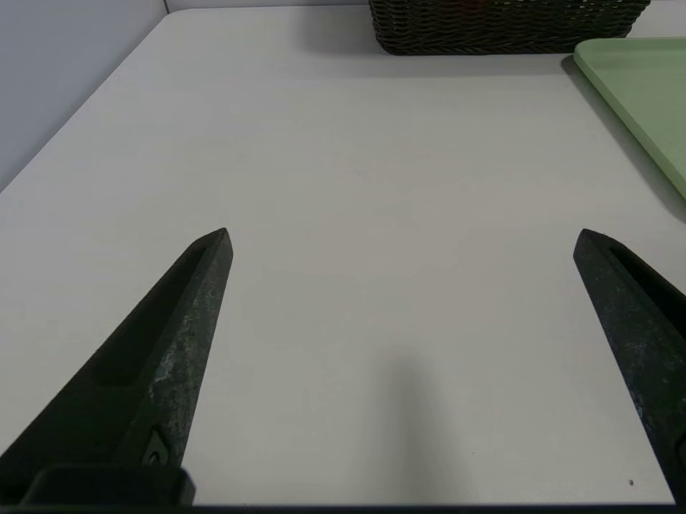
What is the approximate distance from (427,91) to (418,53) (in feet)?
0.234

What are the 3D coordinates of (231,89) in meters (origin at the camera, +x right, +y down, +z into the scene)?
(-0.096, -0.145, 0.401)

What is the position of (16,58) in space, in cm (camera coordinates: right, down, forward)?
(-23.4, -14.3, 33.7)

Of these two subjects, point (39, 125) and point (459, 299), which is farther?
point (39, 125)

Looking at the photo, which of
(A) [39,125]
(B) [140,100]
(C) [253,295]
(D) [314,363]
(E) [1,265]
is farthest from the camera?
(B) [140,100]

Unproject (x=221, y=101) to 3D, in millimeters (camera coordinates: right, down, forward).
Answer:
(-101, -130, 387)

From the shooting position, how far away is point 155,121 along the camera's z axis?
0.368 meters

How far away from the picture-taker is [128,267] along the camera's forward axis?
0.843ft

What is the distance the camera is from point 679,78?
369mm

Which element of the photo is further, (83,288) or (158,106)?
(158,106)

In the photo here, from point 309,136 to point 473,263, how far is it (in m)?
0.163

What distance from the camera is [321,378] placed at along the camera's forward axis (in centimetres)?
20.2

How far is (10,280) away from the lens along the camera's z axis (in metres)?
0.256

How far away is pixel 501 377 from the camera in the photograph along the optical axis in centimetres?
19.6

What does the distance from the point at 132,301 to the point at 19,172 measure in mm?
180

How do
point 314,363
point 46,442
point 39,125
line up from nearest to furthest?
point 46,442 → point 314,363 → point 39,125

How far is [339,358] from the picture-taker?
0.209 m

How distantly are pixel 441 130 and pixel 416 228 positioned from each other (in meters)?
0.107

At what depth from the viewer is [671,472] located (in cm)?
8.0

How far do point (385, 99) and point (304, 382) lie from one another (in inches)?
10.03

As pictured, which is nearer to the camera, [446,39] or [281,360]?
[281,360]

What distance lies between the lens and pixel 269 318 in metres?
0.227
